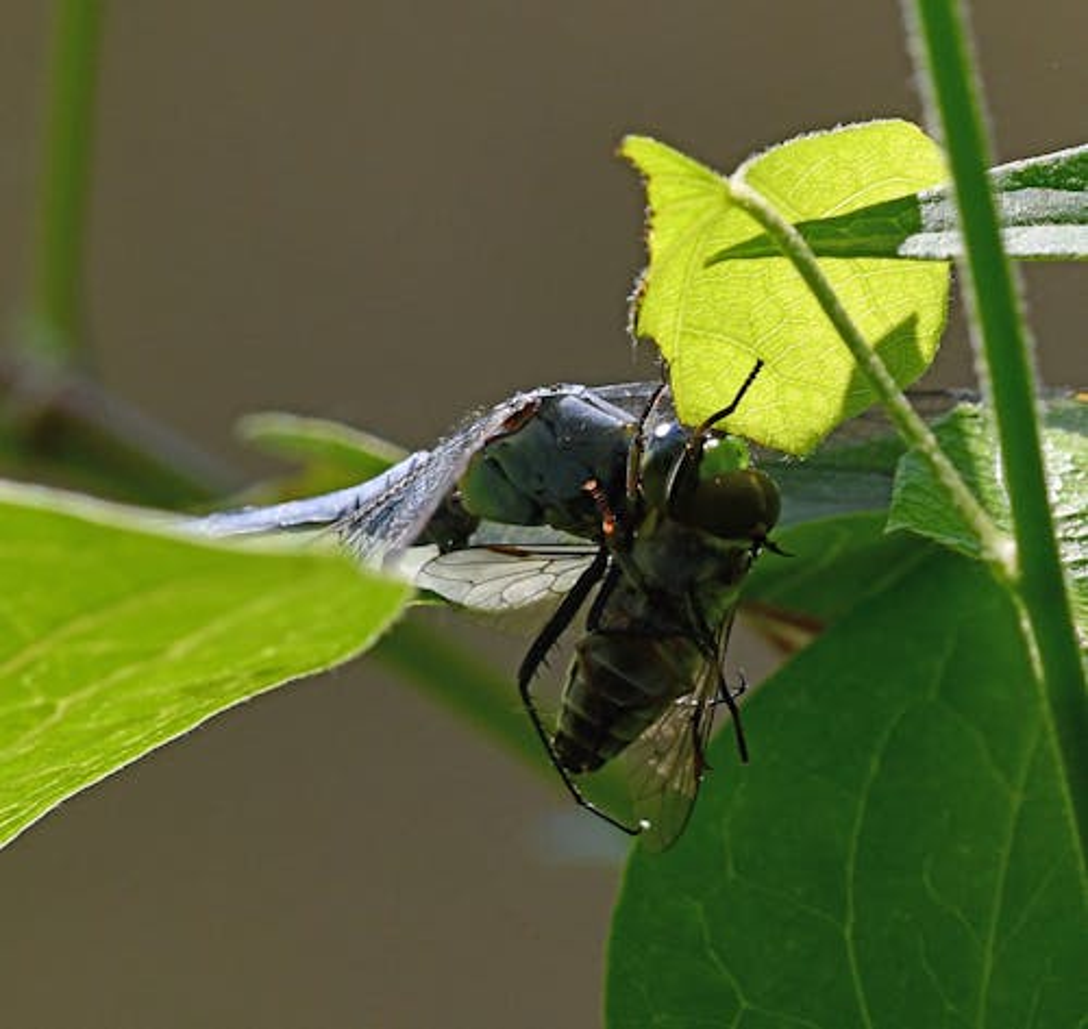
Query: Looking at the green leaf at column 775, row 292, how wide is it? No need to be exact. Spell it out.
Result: fourteen millimetres
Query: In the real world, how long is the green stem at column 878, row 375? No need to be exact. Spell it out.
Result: seventeen millimetres
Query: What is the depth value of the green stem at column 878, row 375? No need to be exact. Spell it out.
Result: one hundred three millimetres
